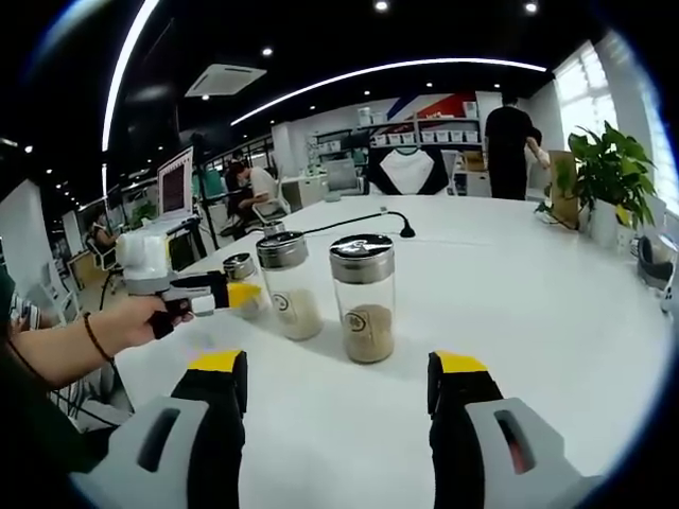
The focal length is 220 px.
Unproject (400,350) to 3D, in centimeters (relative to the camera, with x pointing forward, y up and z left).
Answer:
(21.6, -10.3, -6.8)

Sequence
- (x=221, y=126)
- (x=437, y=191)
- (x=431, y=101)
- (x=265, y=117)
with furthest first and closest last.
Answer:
(x=265, y=117)
(x=431, y=101)
(x=221, y=126)
(x=437, y=191)

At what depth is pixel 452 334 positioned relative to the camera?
219 millimetres

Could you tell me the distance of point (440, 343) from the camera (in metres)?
0.21

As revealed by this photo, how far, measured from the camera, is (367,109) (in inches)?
174.62

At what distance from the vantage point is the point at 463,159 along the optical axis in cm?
229.6

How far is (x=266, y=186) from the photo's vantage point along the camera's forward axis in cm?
217.8

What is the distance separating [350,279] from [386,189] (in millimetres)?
1139

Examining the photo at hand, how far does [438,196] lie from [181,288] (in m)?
1.02

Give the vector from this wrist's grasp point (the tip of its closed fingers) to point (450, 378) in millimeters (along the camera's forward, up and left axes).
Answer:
(-49, 0, -39)

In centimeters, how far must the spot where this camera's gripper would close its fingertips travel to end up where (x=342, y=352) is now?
11.3

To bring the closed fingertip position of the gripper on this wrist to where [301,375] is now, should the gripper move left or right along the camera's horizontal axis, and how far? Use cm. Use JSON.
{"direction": "left", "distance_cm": 4.7}

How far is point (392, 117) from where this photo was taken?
4.49 meters

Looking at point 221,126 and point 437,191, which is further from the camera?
point 221,126

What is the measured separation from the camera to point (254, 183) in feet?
6.99

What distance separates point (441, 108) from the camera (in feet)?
12.40

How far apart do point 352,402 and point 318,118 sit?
248.88 inches

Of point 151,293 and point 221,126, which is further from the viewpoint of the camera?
point 221,126

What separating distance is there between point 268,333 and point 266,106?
5.02 meters

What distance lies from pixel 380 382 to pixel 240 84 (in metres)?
3.79

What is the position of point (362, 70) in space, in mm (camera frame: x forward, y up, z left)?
(2776, 3060, -420)

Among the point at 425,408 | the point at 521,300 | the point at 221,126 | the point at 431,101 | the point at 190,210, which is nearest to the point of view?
the point at 425,408

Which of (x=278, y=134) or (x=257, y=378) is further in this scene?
(x=278, y=134)

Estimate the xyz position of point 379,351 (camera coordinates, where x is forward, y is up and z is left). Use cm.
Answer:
(20.1, -9.5, -4.1)

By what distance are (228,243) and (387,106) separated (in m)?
4.72

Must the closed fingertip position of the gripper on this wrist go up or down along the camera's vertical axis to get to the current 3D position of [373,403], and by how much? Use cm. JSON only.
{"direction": "down", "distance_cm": 7.6}

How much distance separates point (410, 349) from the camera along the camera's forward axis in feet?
0.70
